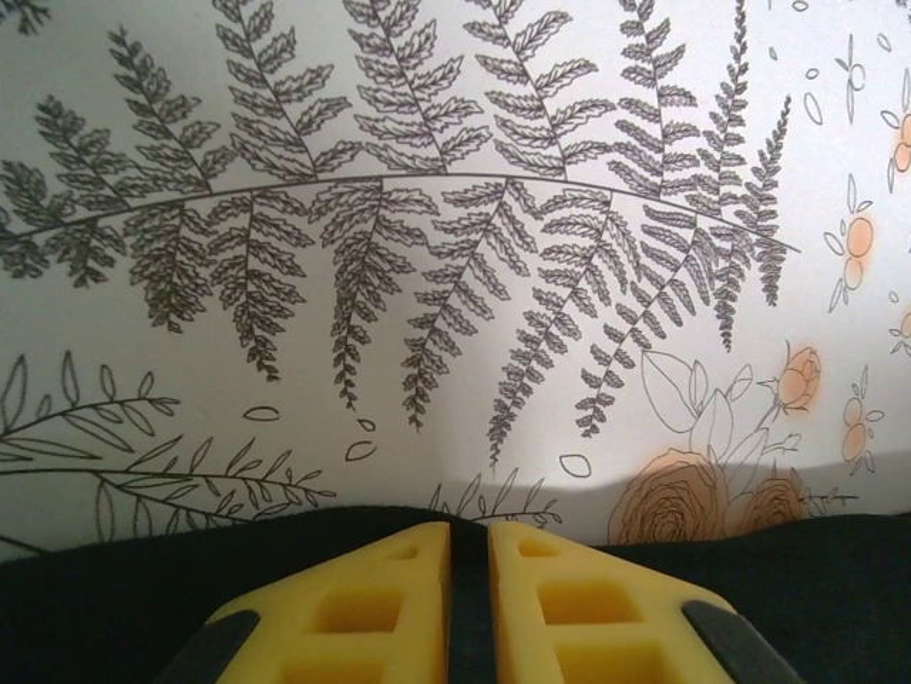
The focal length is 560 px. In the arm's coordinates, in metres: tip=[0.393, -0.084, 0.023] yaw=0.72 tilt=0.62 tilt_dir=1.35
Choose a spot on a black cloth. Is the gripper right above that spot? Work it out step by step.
Black cloth: at (114, 584)
Spot straight below the gripper: (455, 533)
Error right in the picture ≈ -0.051 m
Error up in the picture ≈ 0.007 m (measured in the arm's xy plane; from this camera angle, the point appears below the landing spot)
Picture right, in the arm's axes = (cos(yaw), sin(yaw)) = (cos(0.72), sin(0.72)) = (0.752, 0.659)
Picture up, in the arm's axes = (-sin(yaw), cos(yaw)) = (-0.659, 0.752)
Move = error right · picture right + error up · picture up = -0.051 · (0.752, 0.659) + 0.007 · (-0.659, 0.752) = (-0.043, -0.028) m
New position = tip + move = (0.393, -0.084) + (-0.043, -0.028) = (0.350, -0.112) m
Length of the move = √((-0.043)² + (-0.028)²) = 0.051 m
Lined up (within 0.02 m)? 0.051 ≥ 0.02, so no
